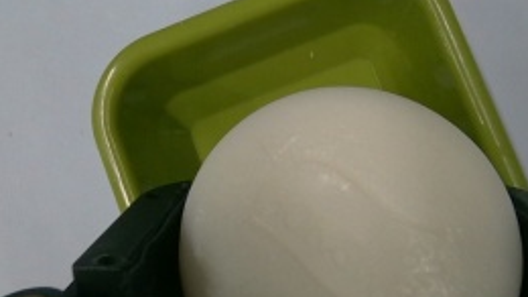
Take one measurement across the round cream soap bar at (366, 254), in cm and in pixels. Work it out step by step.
Actual span ≈ 5.9 cm
Opposite edges: (181, 254), (520, 254)
Span in pixels = 520 - 181 = 339 px
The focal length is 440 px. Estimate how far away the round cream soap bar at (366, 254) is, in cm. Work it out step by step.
Depth = focal length · actual span / span in pixels = 440 · 5.9 / 339 = 7.7 cm
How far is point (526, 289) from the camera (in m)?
0.080
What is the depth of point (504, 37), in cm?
13.7
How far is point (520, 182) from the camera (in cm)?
9.3
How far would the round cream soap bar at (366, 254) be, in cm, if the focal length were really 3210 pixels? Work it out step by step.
Depth = focal length · actual span / span in pixels = 3210 · 5.9 / 339 = 55.9 cm
